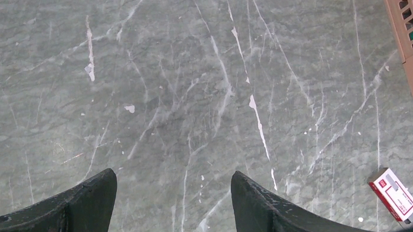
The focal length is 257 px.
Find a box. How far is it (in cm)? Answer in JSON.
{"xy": [394, 194], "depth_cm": 36.8}
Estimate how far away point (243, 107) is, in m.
0.378
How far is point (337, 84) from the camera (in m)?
0.412
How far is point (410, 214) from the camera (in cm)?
36.6
